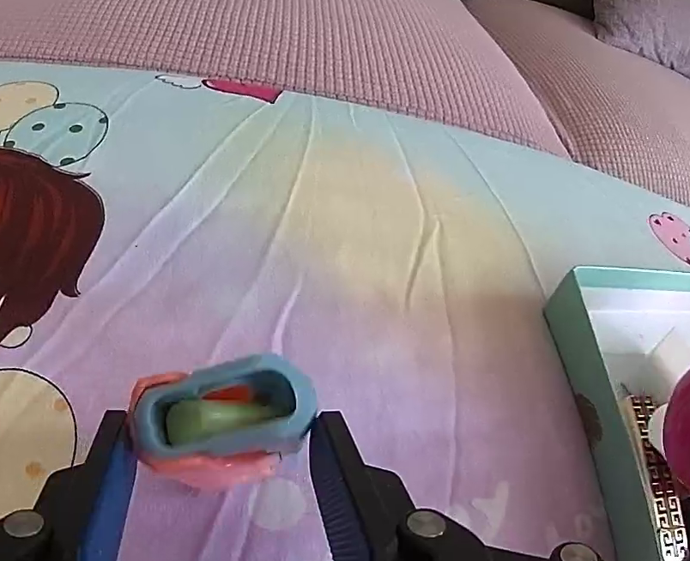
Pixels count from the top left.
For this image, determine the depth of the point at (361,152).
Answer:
From the lens, the point at (361,152) is about 29.5 centimetres away.
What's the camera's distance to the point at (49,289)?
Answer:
Measured from the camera, the point at (49,289) is 18.3 centimetres away.
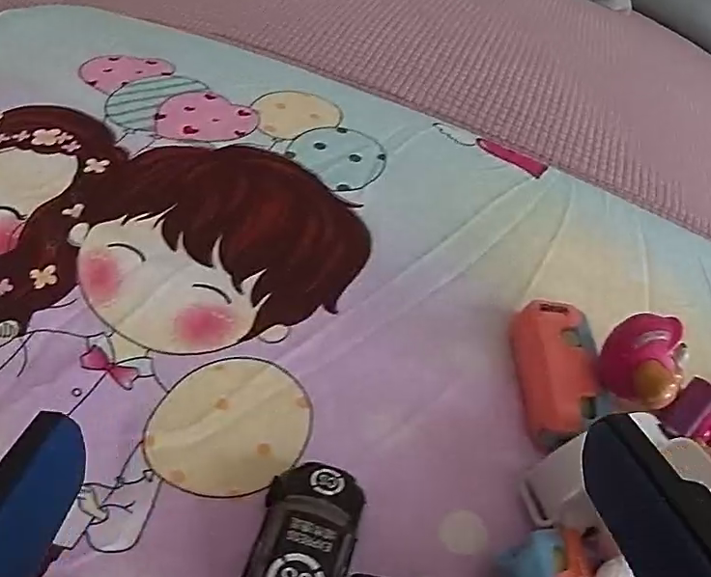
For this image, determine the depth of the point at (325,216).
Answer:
From the lens, the point at (325,216) is about 30.5 centimetres away.
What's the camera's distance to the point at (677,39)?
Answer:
Measured from the camera, the point at (677,39) is 70.4 centimetres away.
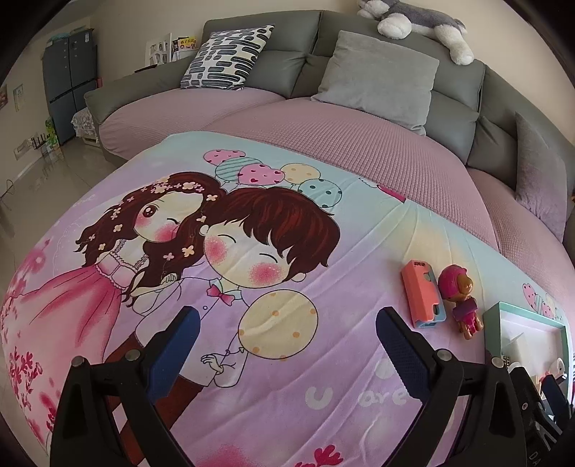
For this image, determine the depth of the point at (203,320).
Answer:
From the lens, the point at (203,320) is about 16.8 centimetres away.
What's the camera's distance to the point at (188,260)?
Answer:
Measured from the camera, the point at (188,260) is 20.1 centimetres away.
